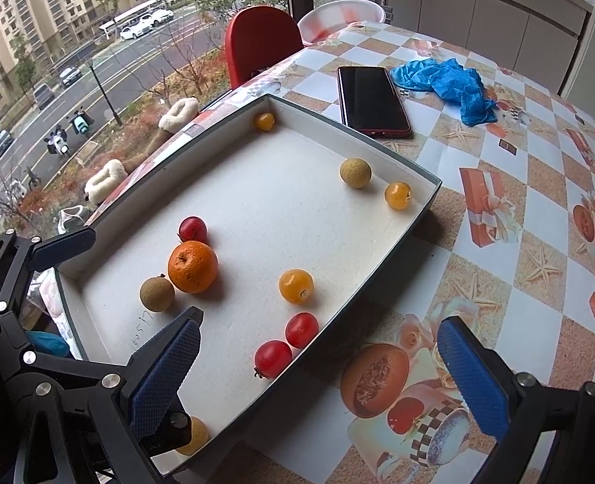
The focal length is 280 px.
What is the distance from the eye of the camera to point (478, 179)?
23.6 centimetres

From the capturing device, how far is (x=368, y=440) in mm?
143

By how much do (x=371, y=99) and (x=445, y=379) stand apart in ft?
0.99

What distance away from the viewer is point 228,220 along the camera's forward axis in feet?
0.77

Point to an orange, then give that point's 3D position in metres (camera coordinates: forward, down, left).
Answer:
(192, 266), at (0.181, 0.017, 0.071)

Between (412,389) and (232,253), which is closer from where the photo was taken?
(412,389)

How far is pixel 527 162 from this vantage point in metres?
0.24

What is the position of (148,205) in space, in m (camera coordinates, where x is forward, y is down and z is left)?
(0.252, -0.035, 0.148)

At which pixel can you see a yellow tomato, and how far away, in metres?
(295,286), 0.180 metres

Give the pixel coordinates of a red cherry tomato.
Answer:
(193, 230)

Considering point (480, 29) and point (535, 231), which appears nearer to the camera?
point (535, 231)

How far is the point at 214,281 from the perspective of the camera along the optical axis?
0.21 meters

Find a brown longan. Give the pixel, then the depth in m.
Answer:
(157, 292), 0.181 m

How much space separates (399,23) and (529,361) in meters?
1.69

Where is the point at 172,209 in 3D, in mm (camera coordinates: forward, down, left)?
(247, -30, 118)

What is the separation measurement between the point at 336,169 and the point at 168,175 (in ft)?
0.53

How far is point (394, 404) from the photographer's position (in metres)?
0.15

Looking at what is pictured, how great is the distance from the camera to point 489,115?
28.9cm

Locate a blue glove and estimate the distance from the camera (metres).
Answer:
(449, 85), 0.291 metres

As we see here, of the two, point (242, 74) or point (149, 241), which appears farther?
point (242, 74)

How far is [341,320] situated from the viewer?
188mm

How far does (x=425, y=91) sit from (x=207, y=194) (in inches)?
12.32

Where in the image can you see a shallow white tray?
[417, 200]
